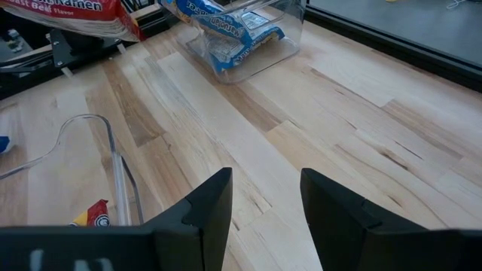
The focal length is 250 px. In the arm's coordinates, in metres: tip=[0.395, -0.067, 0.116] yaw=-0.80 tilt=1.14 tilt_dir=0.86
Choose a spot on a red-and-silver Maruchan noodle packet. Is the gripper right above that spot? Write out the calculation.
Red-and-silver Maruchan noodle packet: at (98, 18)
Spot straight below the gripper: (283, 263)
Error right in the image ≈ -0.160 m
Error up in the image ≈ 0.201 m
Image right, in the arm's axes = (cos(yaw), sin(yaw)) = (cos(-0.80), sin(-0.80)) = (0.697, -0.717)
Image up, in the arm's axes = (-sin(yaw), cos(yaw)) = (0.717, 0.697)
Move = error right × image right + error up × image up = -0.160 × (0.697, -0.717) + 0.201 × (0.717, 0.697) = (0.033, 0.255) m
New position = tip + move = (0.395, -0.067) + (0.033, 0.255) = (0.428, 0.188) m
Length of the move = √(0.033² + 0.255²) = 0.257 m
Lined up (within 0.02 m)? 0.257 ≥ 0.02, so no
